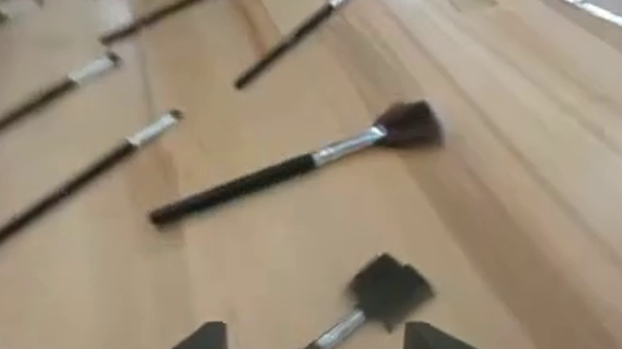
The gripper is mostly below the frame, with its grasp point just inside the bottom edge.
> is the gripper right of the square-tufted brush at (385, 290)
no
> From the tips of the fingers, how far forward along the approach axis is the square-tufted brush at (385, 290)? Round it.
9 centimeters
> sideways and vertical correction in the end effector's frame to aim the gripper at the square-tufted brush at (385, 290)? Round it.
3 centimeters to the right and 3 centimeters down
